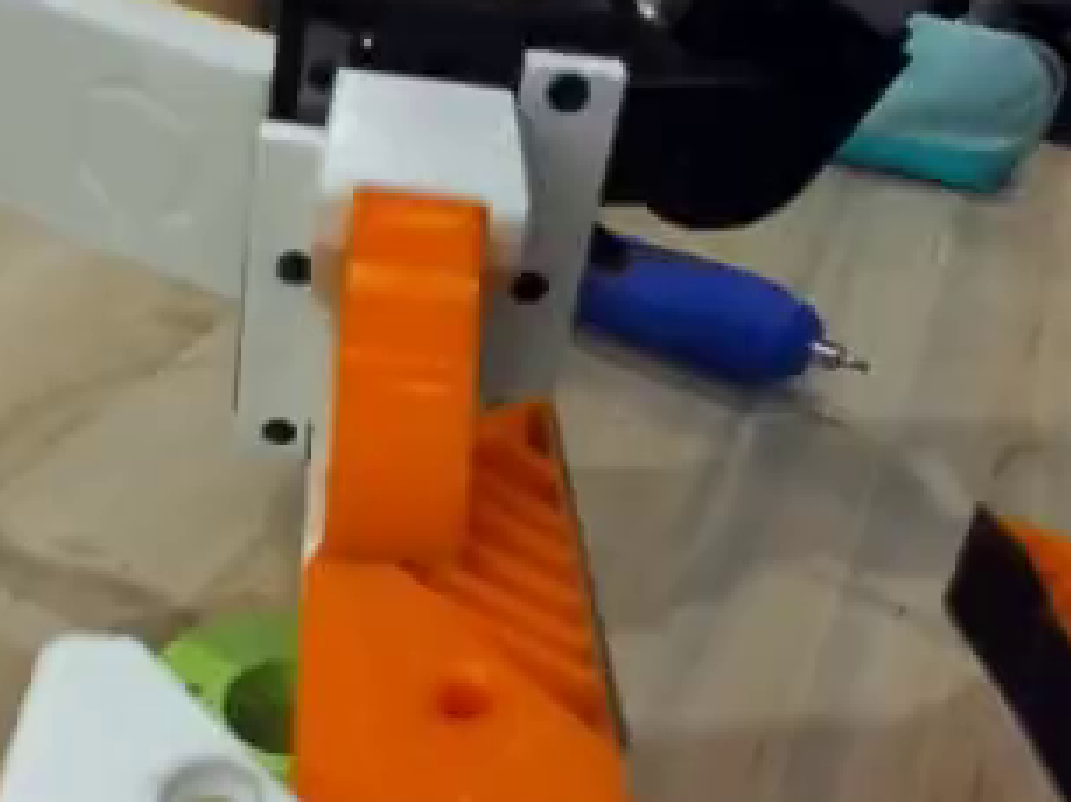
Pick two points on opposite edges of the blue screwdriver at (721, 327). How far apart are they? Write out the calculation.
Actual size ≈ 4.7 cm
Edge pixels: (706, 375), (741, 269)
Size in the image = √((741 − 706)² + (375 − 269)²) = 112 px
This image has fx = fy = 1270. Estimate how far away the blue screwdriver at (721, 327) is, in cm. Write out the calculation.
Distance = focal length × actual size ÷ size in the image = 1270 × 4.7 ÷ 112 = 53.3 cm
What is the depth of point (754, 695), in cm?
39.2
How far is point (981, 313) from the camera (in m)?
0.615
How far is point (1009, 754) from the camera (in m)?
0.380
